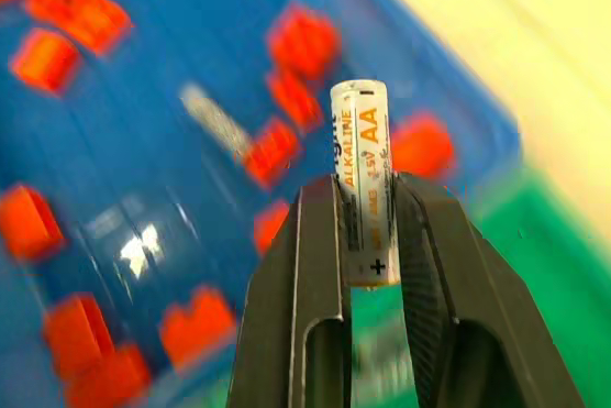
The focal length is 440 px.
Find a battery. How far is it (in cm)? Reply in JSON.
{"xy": [364, 174], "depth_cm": 9.7}
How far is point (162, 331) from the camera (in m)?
0.190
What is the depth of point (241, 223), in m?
0.214
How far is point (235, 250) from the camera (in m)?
0.209
